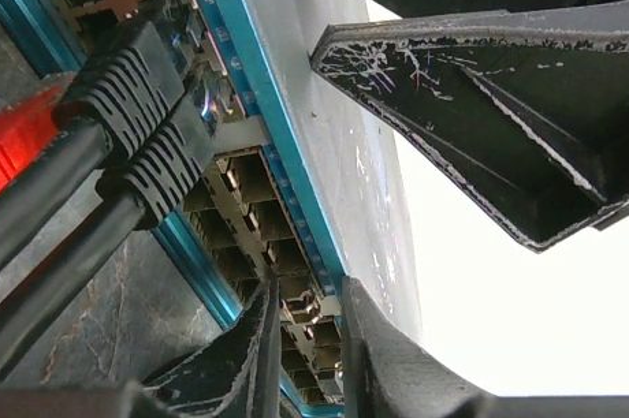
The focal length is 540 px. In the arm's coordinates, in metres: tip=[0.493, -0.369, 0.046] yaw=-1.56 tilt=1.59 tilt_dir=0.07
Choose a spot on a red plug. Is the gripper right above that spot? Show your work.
Red plug: pixel (2, 144)
Going straight down, the gripper lands at: (312, 291)
Error right in the picture ≈ -0.086 m
Error up in the picture ≈ -0.032 m (measured parallel to the ground, though from here the point appears above the landing spot)
Picture right, in the arm's axes = (cos(yaw), sin(yaw)) = (cos(-1.56), sin(-1.56)) = (0.011, -1.000)
Picture up, in the arm's axes = (-sin(yaw), cos(yaw)) = (1.000, 0.011)
Move = error right * picture right + error up * picture up = -0.086 * (0.011, -1.000) + (-0.032) * (1.000, 0.011) = (-0.033, 0.086) m
Goal = tip + move = (0.493, -0.369) + (-0.033, 0.086) = (0.460, -0.283) m
Length of the move = sqrt((-0.033)^2 + 0.086^2) = 0.092 m
Lined up (within 0.02 m)? 0.092 >= 0.02, so no
